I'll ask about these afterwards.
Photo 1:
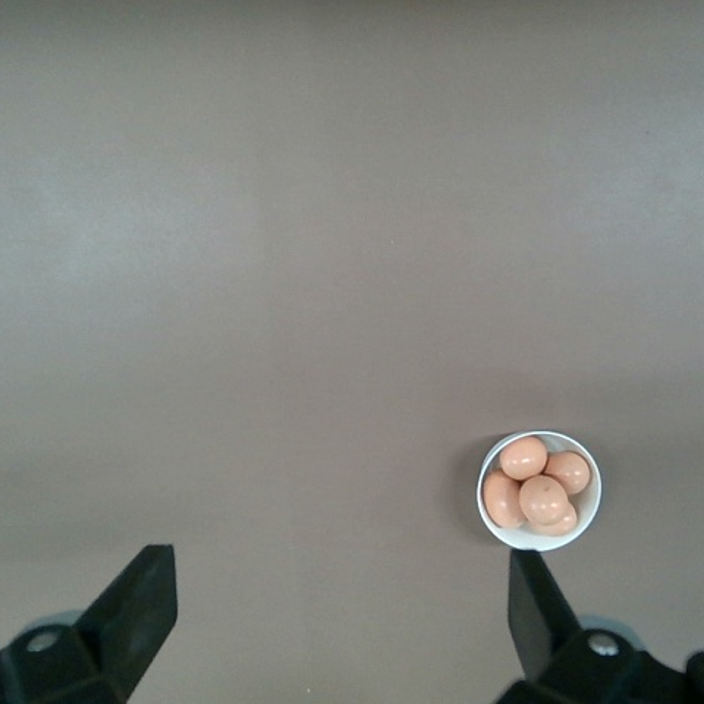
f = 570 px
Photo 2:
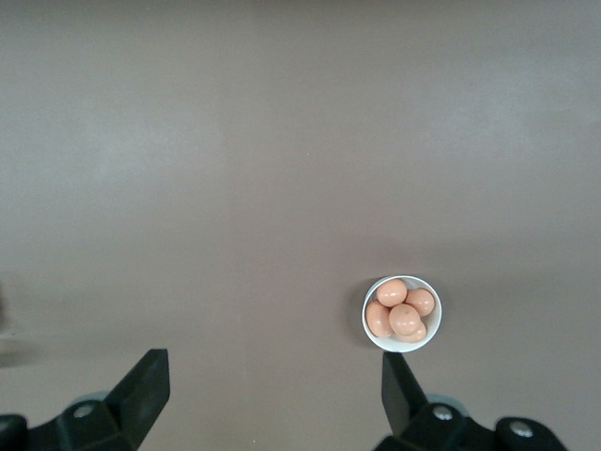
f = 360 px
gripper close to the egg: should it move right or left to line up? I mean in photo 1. right
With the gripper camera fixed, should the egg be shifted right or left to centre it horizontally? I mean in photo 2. left
